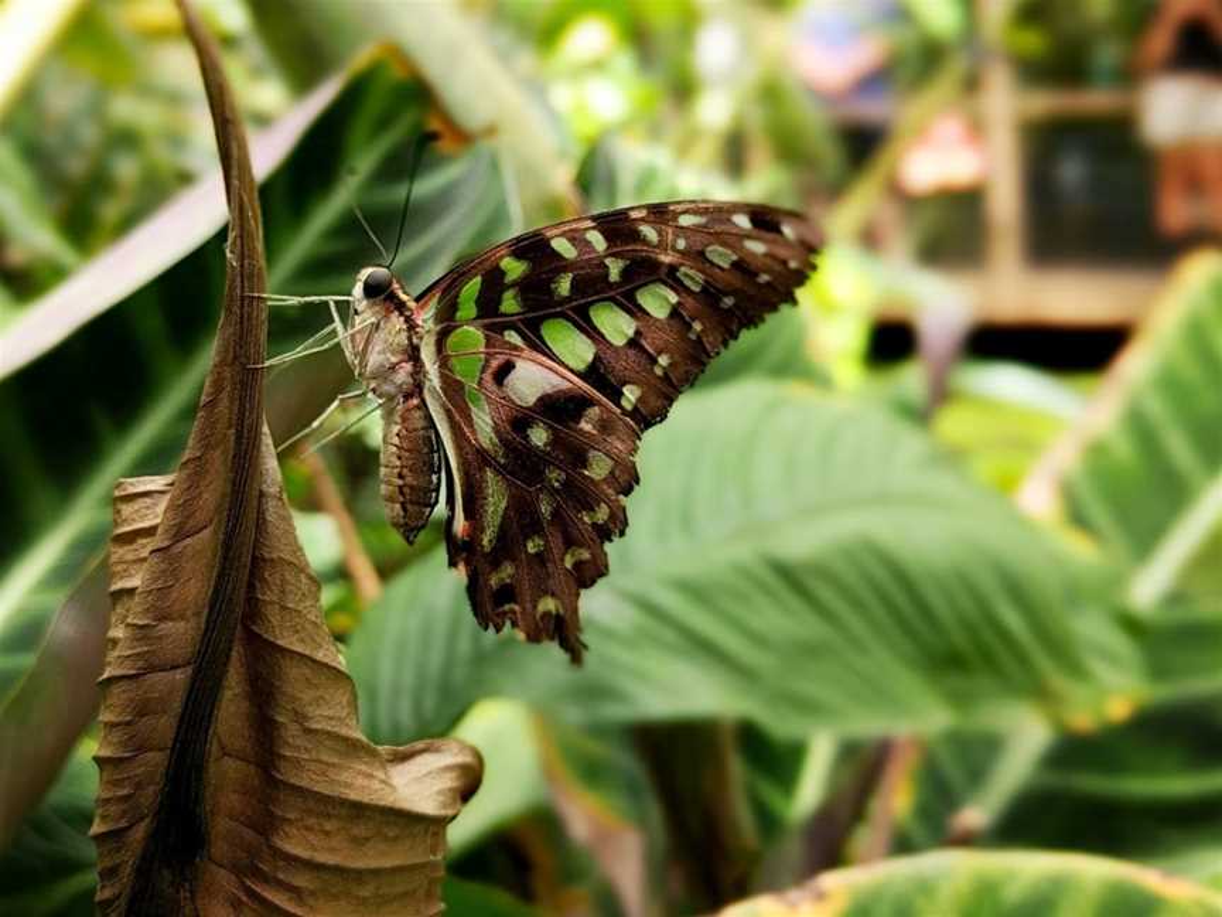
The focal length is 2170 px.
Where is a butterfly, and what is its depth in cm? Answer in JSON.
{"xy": [555, 384], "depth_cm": 24.6}
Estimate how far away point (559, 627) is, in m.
0.253
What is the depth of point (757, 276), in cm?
25.8
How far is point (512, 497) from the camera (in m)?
0.250
